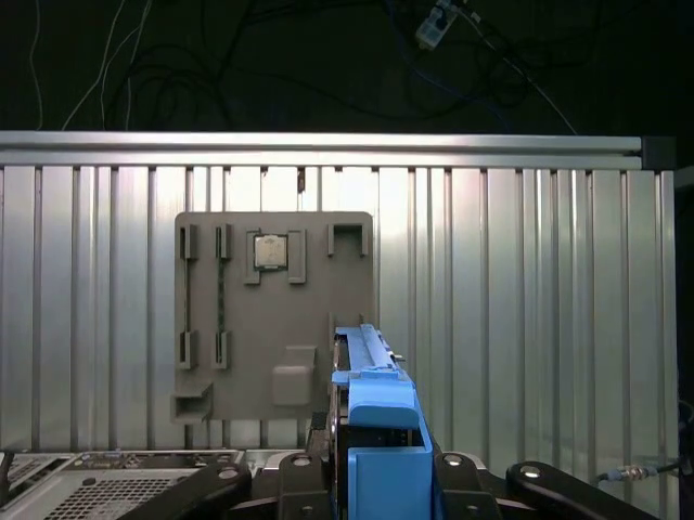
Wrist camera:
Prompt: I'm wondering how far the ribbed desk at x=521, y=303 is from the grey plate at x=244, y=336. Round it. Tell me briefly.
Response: ~30 centimetres

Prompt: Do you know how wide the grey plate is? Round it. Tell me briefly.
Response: Somewhere near 20 centimetres.

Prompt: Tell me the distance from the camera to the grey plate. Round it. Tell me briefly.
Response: Looks like 45 centimetres.

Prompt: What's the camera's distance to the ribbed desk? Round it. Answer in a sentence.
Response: The depth is 47 centimetres.

